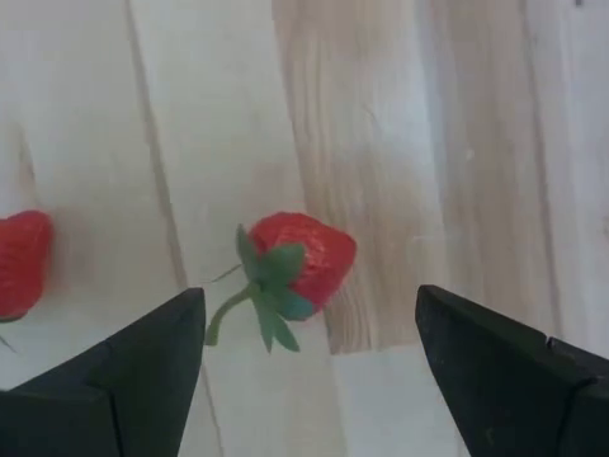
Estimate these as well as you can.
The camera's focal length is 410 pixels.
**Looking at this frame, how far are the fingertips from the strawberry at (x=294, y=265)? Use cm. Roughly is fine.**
The fingertips are 1 centimeter from the strawberry at (x=294, y=265).

